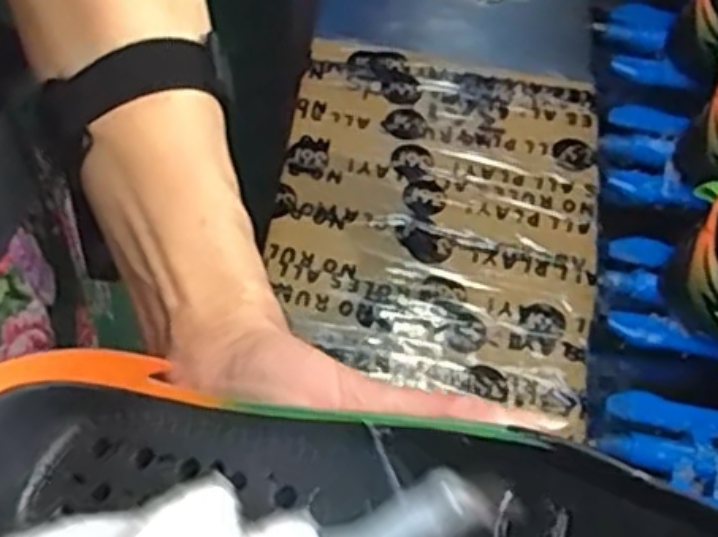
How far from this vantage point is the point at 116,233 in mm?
337

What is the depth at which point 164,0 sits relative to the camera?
13.83 inches

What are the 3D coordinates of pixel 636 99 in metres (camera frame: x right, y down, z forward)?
(0.241, -0.146, 0.847)

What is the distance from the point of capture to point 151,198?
32.9 cm

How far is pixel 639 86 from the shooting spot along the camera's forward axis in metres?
0.859

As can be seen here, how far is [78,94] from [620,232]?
525mm

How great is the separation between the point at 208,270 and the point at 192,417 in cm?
5.8

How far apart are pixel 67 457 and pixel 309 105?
50.7cm

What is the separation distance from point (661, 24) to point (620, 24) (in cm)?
3.6

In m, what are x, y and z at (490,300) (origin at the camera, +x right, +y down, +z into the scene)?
(0.094, 0.024, 0.670)

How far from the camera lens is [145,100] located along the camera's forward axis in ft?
1.106

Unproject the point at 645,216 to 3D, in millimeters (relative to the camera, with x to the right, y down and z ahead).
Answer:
(232, -40, 776)

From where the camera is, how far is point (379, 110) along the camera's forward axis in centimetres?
75.8

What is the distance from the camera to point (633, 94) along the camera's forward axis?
853mm

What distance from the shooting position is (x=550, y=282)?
686 mm

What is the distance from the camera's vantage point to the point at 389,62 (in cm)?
78.3
